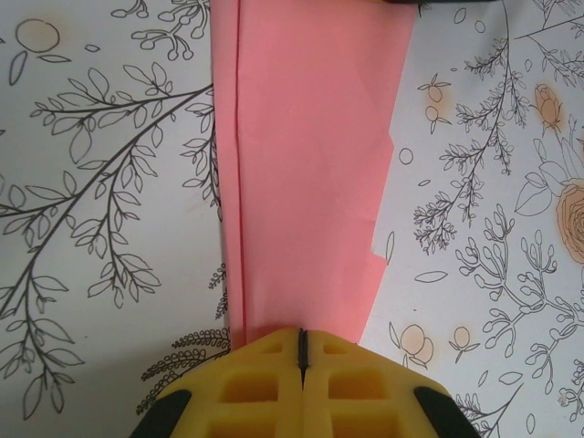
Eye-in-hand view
**Depth reading at point 210,314?
A. 6 inches
B. 4 inches
C. 2 inches**
B

**I need to know which is nearer the camera, point 299,313 or point 550,320.
A. point 550,320
B. point 299,313**
B

**Can you tell how far point 497,395 is from the camera?
A. 5 inches
B. 9 inches**
A

**What distance is point 557,227 from the camera at?
A. 6 inches
B. 2 inches
C. 4 inches**
A

**Less than 2.1 inches from the camera: is that where point 359,318 is?
A. Yes
B. No**
B

**Give the depth of point 477,202 relative to the camera.
A. 3 inches
B. 2 inches
C. 5 inches**
C

**If you measured straight from point 210,314 to point 497,395 with a ruler, what would you get?
A. 18 inches
B. 4 inches
C. 2 inches
D. 9 inches**
B

